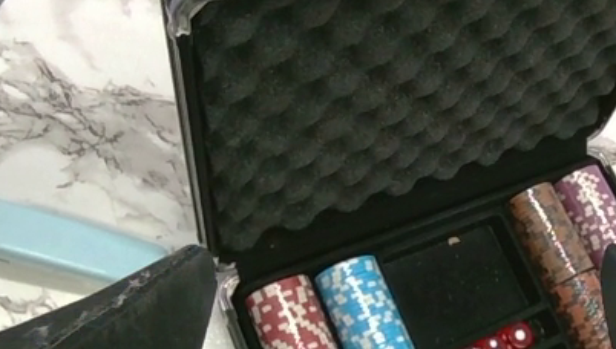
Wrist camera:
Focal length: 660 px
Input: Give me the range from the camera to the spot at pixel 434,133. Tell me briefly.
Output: Looks like 39.6cm.
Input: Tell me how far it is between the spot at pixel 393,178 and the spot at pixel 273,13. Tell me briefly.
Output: Close to 17.5cm.
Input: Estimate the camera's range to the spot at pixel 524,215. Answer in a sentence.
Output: That's 44.1cm.
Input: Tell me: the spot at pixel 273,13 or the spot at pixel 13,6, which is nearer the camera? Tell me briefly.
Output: The spot at pixel 273,13, I think.
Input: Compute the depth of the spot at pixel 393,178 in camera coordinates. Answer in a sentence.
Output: I'd estimate 42.1cm.
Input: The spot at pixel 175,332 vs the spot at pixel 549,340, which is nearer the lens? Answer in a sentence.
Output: The spot at pixel 175,332 is the nearer one.
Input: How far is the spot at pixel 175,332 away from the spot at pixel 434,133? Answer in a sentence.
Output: It's about 28.7cm.
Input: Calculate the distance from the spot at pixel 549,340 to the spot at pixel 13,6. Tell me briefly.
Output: Looks like 43.0cm.
